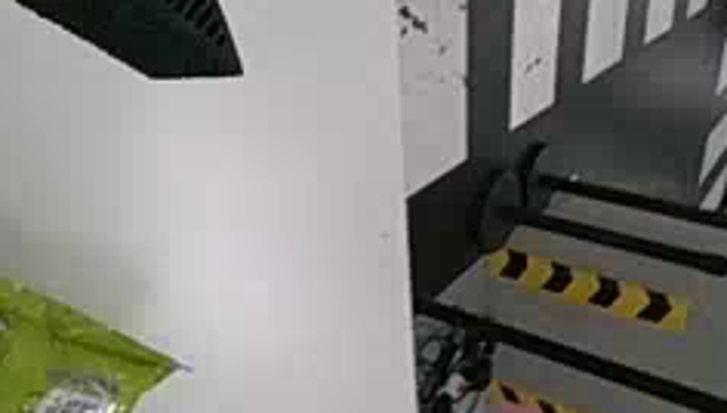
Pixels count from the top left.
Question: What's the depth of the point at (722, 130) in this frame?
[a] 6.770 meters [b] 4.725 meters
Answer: [a] 6.770 meters

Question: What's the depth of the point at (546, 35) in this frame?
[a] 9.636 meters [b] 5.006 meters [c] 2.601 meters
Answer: [c] 2.601 meters

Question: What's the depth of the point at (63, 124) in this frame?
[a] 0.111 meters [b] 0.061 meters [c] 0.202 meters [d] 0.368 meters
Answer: [d] 0.368 meters

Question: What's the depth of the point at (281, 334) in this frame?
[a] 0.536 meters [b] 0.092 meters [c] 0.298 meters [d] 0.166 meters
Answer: [a] 0.536 meters

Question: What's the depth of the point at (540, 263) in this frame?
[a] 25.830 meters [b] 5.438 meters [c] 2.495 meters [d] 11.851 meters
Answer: [c] 2.495 meters

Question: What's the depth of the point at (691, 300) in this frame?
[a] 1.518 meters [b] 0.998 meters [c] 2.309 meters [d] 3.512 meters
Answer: [c] 2.309 meters

